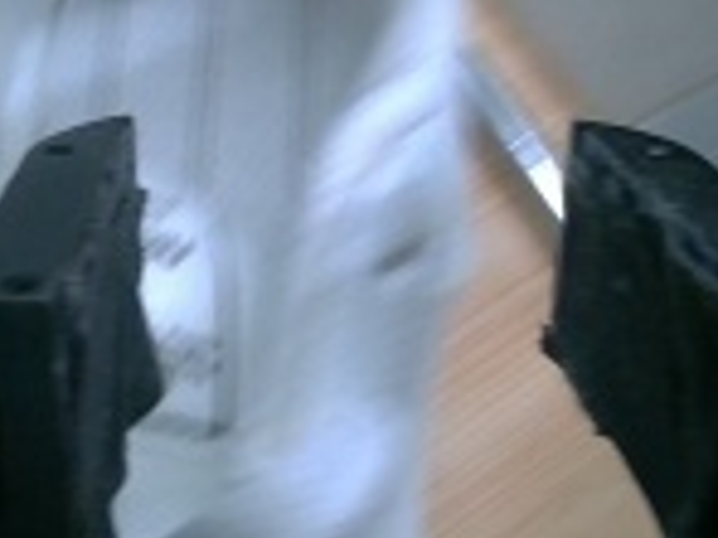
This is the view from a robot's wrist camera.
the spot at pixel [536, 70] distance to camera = 240 millimetres.
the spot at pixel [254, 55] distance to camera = 199 millimetres.
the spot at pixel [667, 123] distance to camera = 244 millimetres.
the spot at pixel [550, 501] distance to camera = 205 millimetres.
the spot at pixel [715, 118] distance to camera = 248 millimetres.
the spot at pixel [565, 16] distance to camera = 249 millimetres.
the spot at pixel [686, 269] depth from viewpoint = 86 millimetres.
